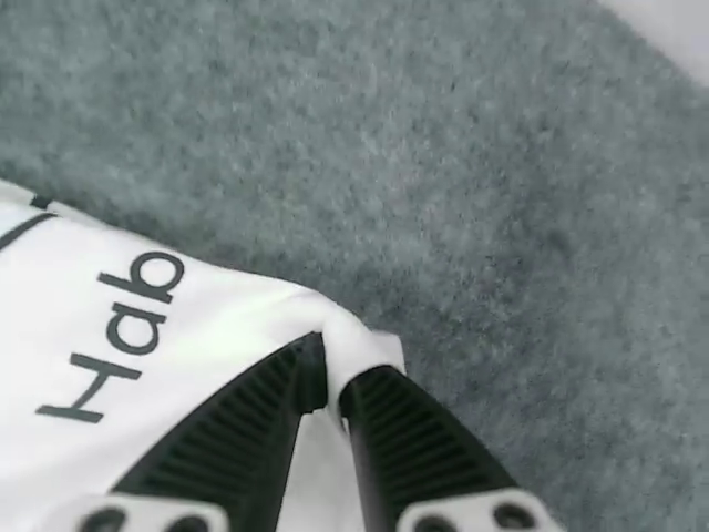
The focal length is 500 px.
The surface at x=412, y=447 and the surface at x=335, y=372: which one is nearer to the camera? the surface at x=412, y=447
How far is the surface at x=335, y=372 from the white shirt at x=221, y=334? 38 mm
From this vantage point, how far off is the white shirt at x=221, y=334? 139 mm
Which is the closer of the two, the surface at x=505, y=162 or the surface at x=78, y=145? the surface at x=78, y=145
Let me know the depth of the surface at x=609, y=244. 189 mm
Determine the distance from the surface at x=479, y=182 to the surface at x=505, y=162. 13 mm
Is the distance from the camera to the surface at x=266, y=304 smaller than the distance from the camera to the surface at x=479, y=182? Answer yes or no. yes
